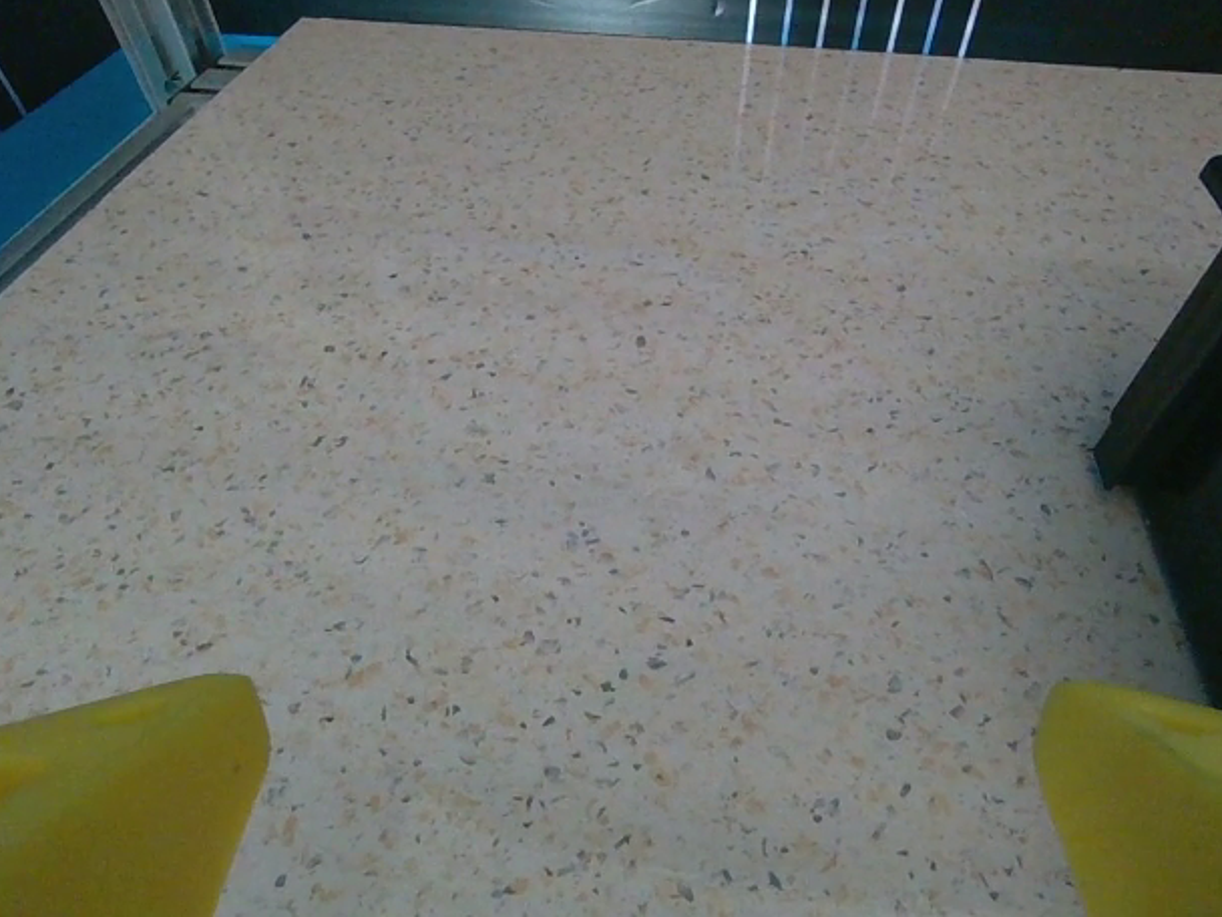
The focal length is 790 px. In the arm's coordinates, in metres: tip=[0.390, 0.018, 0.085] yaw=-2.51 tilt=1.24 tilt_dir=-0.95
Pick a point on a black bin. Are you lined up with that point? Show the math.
Black bin: pixel (1210, 395)
Spot straight below the gripper: (635, 890)
Offset right in the picture: about 0.133 m
Offset up in the picture: about 0.095 m
Picture right, in the arm's axes = (cos(yaw), sin(yaw)) = (cos(-2.51), sin(-2.51)) = (-0.807, -0.590)
Picture up, in the arm's axes = (-sin(yaw), cos(yaw)) = (0.590, -0.807)
Move = offset right * picture right + offset up * picture up = 0.133 * (-0.807, -0.590) + 0.095 * (0.590, -0.807) = (-0.051, -0.155) m
Goal = tip + move = (0.390, 0.018) + (-0.051, -0.155) = (0.339, -0.137) m
Length of the move = sqrt((-0.051)^2 + (-0.155)^2) = 0.163 m
Lined up (within 0.02 m)? 0.163 >= 0.02, so no
